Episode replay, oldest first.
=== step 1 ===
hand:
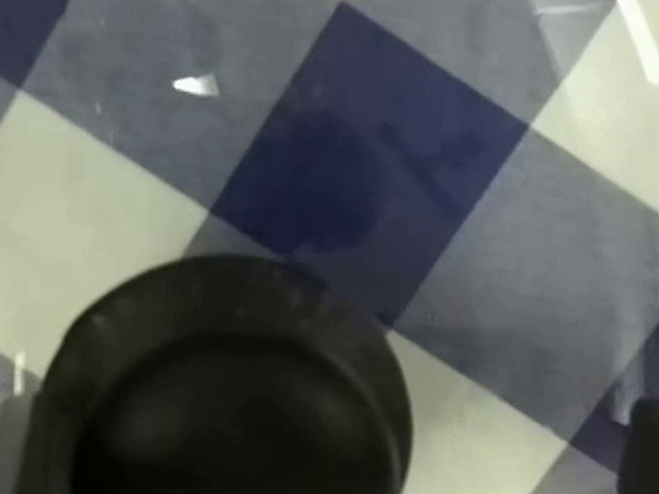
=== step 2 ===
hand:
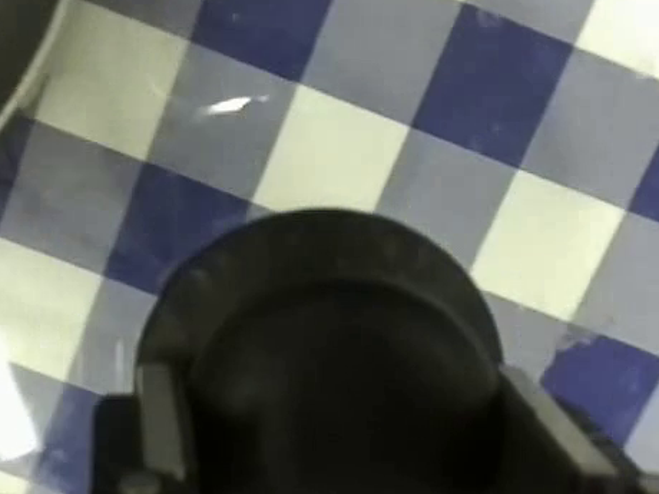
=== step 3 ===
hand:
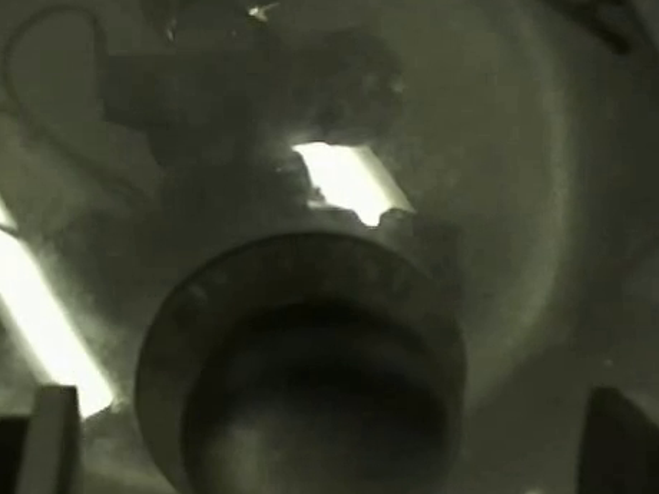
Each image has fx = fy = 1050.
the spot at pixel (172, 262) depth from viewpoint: 30.2 centimeters
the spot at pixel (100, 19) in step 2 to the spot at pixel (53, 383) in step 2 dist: 13.3 centimeters
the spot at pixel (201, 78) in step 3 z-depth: 29.5 centimeters
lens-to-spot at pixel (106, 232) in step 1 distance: 19.1 centimeters
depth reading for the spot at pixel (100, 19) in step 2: 35.5 centimeters
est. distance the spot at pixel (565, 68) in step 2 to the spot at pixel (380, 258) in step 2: 23.4 centimeters
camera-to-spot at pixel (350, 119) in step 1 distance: 19.5 centimeters
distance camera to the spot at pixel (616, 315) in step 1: 20.8 centimeters
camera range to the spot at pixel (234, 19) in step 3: 29.3 centimeters
